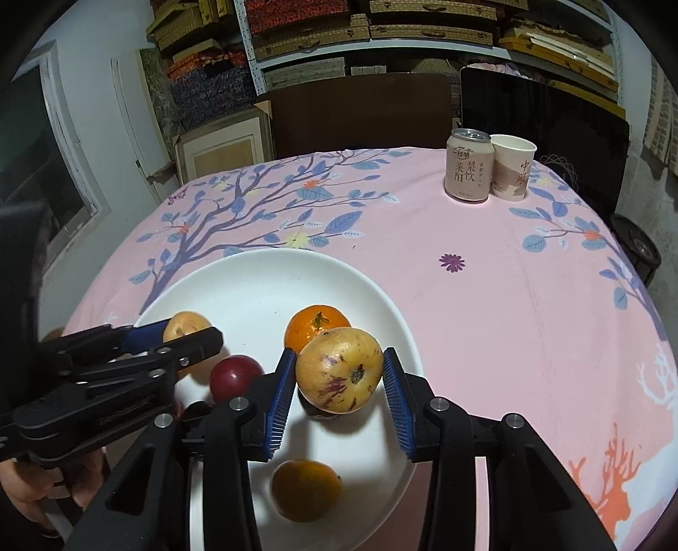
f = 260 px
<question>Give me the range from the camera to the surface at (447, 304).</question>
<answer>Roughly 208 millimeters</answer>
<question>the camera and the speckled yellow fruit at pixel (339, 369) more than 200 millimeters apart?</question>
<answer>Nope</answer>
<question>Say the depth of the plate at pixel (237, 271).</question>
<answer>Roughly 232 millimeters</answer>
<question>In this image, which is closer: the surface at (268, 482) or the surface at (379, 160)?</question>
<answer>The surface at (268, 482)</answer>
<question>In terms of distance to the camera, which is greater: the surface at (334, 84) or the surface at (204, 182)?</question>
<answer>The surface at (334, 84)</answer>
